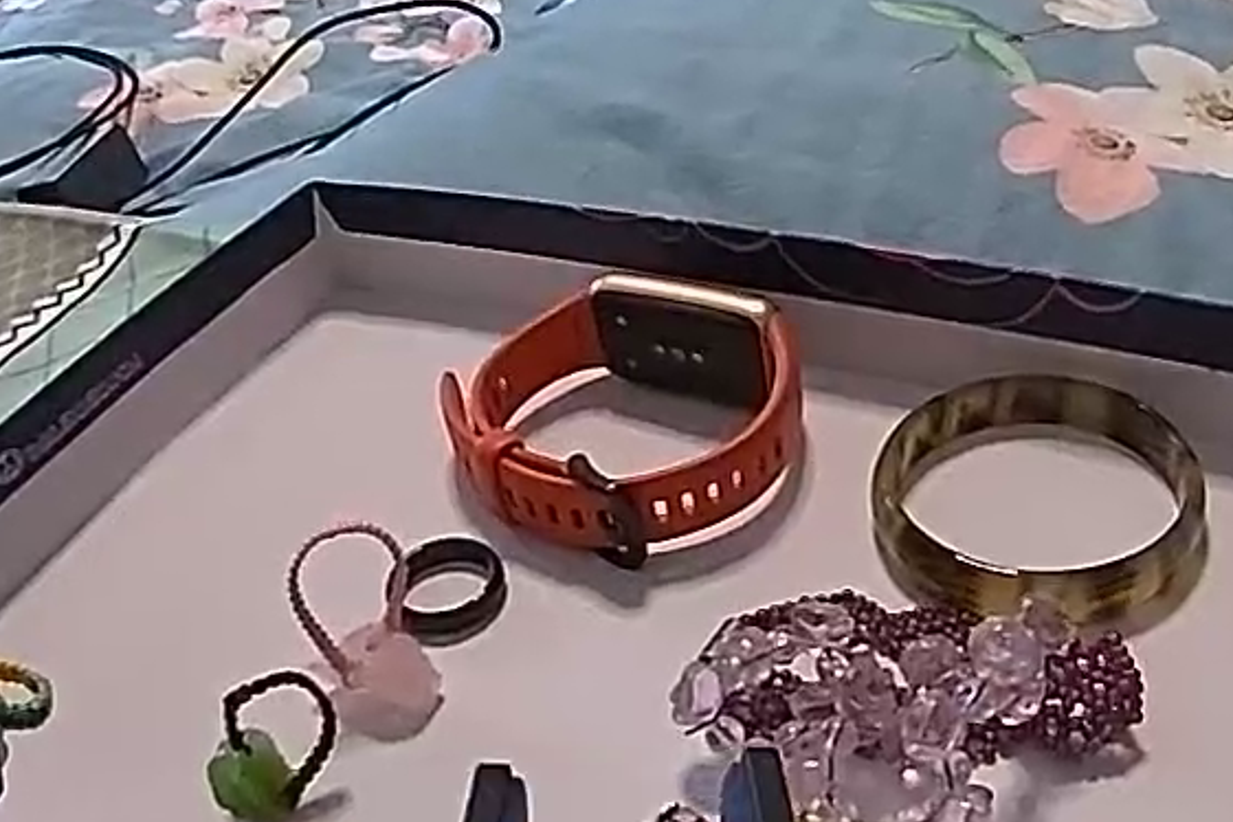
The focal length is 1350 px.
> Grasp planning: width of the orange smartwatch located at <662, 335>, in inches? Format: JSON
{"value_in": 2.7}
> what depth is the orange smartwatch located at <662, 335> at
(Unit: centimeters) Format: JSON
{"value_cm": 27.9}
